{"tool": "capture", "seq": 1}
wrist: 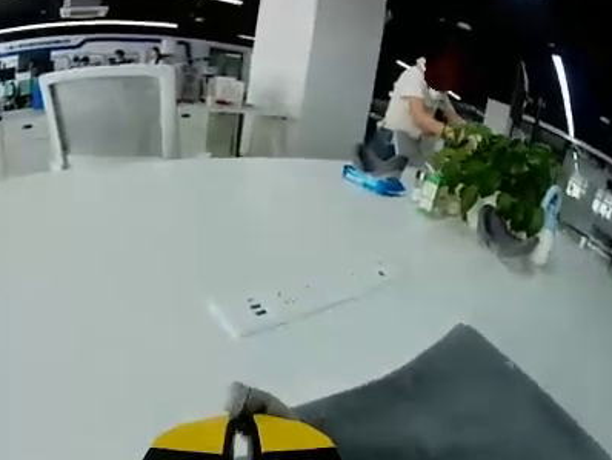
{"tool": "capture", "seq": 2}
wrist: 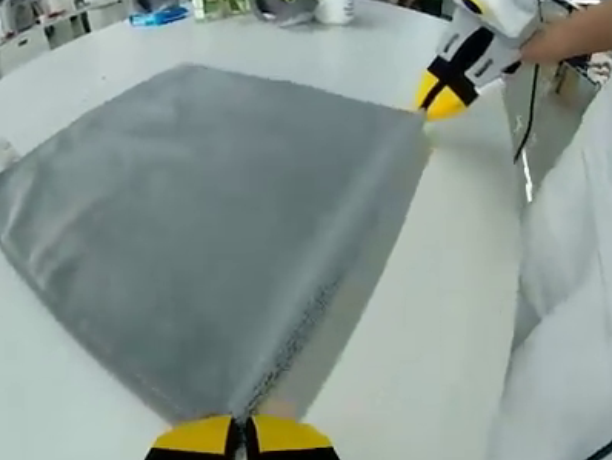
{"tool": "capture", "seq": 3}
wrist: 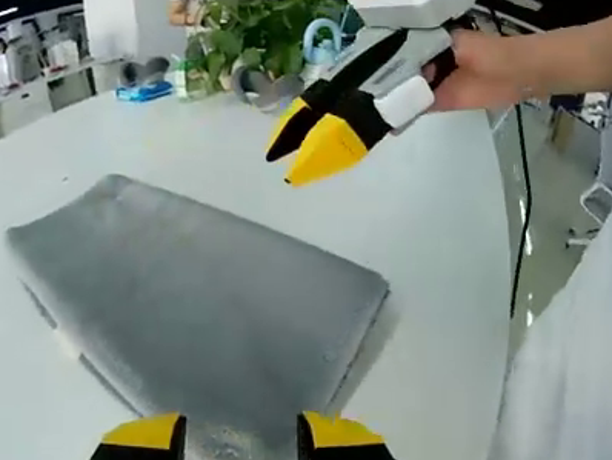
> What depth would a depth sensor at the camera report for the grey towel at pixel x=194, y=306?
22.0 centimeters
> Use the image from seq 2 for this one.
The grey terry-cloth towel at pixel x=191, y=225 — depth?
20.8 centimeters
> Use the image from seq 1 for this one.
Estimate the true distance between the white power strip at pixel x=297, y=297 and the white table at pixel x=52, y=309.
25.6 centimeters
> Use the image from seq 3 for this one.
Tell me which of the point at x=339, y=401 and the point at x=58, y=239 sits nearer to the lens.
The point at x=339, y=401
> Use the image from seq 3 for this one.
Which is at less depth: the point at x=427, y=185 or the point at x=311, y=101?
The point at x=311, y=101
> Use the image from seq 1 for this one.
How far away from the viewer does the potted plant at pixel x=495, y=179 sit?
67.8 centimeters
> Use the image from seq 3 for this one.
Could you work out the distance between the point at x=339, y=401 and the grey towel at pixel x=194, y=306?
12.1 centimeters
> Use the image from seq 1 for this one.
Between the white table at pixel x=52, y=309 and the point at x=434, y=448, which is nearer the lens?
The point at x=434, y=448
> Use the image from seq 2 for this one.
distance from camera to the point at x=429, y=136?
33.3 centimeters
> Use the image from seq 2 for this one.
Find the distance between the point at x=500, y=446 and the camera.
12.3 centimeters
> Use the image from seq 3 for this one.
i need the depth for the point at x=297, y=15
61.2 centimeters
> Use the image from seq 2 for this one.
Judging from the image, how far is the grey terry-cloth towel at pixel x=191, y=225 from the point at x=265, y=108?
17.8 centimeters
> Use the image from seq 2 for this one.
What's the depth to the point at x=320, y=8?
67.8 centimeters
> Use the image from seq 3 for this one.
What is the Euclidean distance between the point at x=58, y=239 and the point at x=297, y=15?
64.4 centimeters
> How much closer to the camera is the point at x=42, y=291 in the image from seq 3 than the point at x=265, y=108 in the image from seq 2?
12.9 centimeters
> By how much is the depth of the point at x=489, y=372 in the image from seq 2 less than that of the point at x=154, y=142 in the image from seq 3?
34.5 centimeters
